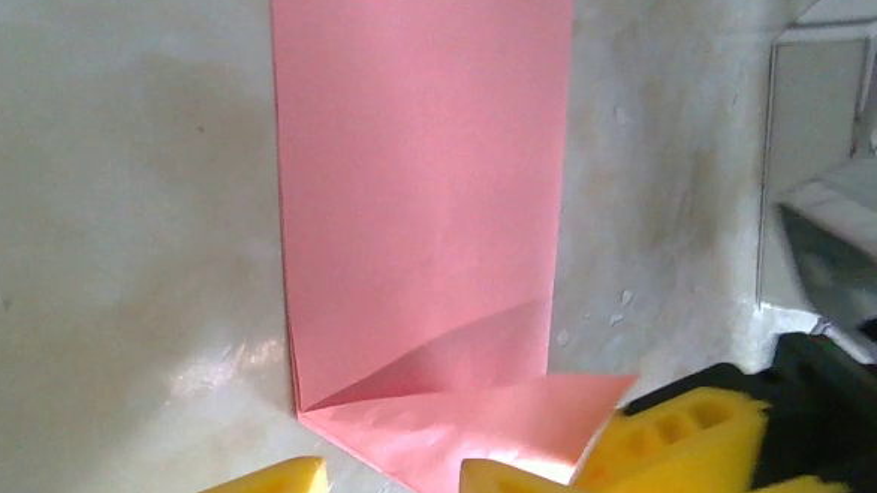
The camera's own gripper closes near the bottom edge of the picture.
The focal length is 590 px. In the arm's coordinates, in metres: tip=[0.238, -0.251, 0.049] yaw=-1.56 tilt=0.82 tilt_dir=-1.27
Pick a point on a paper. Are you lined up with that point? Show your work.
Paper: pixel (422, 192)
Going straight down, the gripper lands at: (260, 409)
Offset right in the image ~ 0.045 m
Offset up in the image ~ 0.042 m
Image right, in the arm's axes = (cos(yaw), sin(yaw)) = (cos(-1.56), sin(-1.56)) = (0.011, -1.000)
Image up, in the arm's axes = (-sin(yaw), cos(yaw)) = (1.000, 0.011)
Move = offset right * image right + offset up * image up = 0.045 * (0.011, -1.000) + 0.042 * (1.000, 0.011) = (0.042, -0.045) m
New position = tip + move = (0.238, -0.251) + (0.042, -0.045) = (0.280, -0.296) m
Length of the move = sqrt(0.042**2 + (-0.045)**2) = 0.062 m
Lined up (within 0.02 m)? 0.062 >= 0.02, so no
